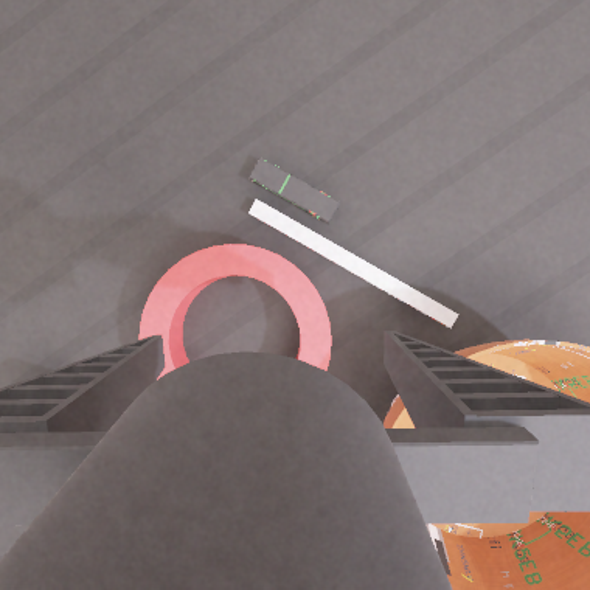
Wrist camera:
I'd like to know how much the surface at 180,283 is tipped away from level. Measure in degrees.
1°
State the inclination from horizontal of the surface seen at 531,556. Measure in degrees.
71°
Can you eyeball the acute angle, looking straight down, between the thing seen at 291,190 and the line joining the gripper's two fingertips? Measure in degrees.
31°
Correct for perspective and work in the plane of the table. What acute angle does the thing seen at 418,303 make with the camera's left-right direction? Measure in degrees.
30°
